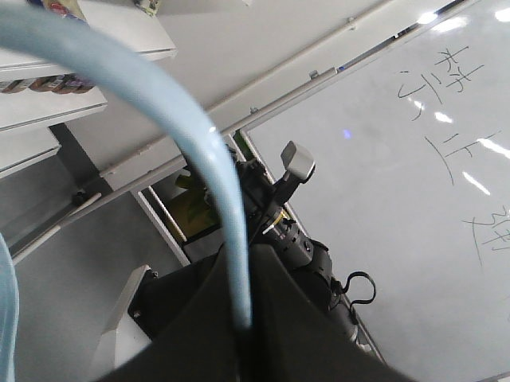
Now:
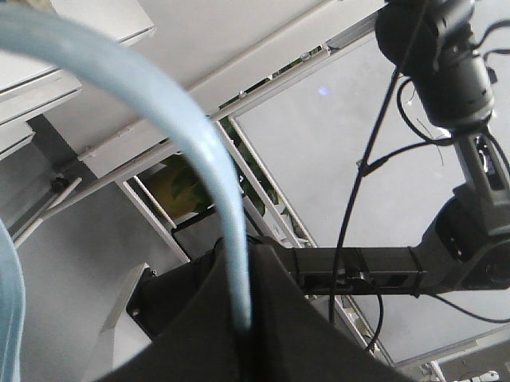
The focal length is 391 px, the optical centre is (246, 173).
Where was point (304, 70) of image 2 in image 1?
[312, 87]
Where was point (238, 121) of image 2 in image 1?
[249, 135]
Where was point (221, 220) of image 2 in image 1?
moved
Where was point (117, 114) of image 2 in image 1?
[138, 133]
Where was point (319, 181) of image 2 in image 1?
[327, 197]
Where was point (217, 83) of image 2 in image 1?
[233, 104]
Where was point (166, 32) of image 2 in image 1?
[187, 56]
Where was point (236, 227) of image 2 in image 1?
moved
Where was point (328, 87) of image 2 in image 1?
[336, 103]
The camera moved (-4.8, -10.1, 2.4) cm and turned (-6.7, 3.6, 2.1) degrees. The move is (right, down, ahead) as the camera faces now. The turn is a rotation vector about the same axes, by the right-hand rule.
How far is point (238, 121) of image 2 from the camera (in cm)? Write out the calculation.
In image 1: (249, 135)
Lens distortion: small
With the camera's turn undone = (249, 135) rotated by (6.7, -3.6, -2.1) degrees = (222, 88)
Parallax in y = 88 - 121 = -33 px
Pixels from centre = 88 - 173 = -85 px
Depth = (focal length * move down - pixels from centre * move ahead) / parallax = (391 * (-10.1) - (-85) * 2.4) / (-33) = (-3949.1 - (-204)) / (-33) = -3745.1 / (-33) = 113.5 cm
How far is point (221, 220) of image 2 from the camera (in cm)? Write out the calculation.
In image 1: it moved, so can't triangulate
Depth ~ 8.4 cm
